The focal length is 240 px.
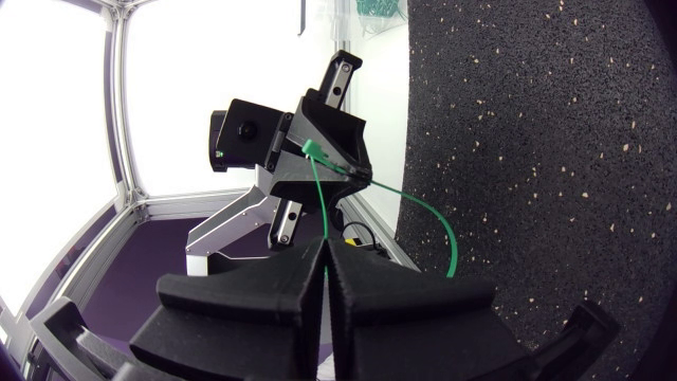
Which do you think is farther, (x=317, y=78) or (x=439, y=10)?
(x=317, y=78)

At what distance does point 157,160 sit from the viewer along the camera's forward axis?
0.652 m

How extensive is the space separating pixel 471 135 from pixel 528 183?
0.323 ft

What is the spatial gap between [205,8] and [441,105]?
0.720 meters

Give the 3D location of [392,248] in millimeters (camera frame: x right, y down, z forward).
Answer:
(129, 140, 457)

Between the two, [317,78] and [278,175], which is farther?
[317,78]

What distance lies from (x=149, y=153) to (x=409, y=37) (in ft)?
2.650

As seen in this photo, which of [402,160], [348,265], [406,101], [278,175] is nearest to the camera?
[348,265]

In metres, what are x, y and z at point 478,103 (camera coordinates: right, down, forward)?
(0.176, -0.088, 0.233)

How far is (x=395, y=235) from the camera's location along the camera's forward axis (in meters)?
0.479

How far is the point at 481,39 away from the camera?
7.91 inches

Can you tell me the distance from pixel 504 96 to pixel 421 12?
0.205 meters

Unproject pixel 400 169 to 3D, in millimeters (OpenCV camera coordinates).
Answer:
(140, -17, 457)

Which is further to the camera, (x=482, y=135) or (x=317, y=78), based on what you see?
(x=317, y=78)

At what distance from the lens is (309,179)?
0.119 meters

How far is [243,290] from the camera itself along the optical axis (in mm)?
41

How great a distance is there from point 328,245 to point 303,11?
23.99 inches

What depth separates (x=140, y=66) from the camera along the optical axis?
53.3cm

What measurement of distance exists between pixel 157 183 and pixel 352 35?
0.759 metres

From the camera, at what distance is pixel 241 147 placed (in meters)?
0.180

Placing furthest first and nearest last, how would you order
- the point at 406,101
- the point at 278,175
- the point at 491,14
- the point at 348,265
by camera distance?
the point at 406,101 > the point at 491,14 > the point at 278,175 > the point at 348,265

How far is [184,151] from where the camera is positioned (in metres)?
0.672

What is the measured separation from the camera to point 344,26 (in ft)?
1.326
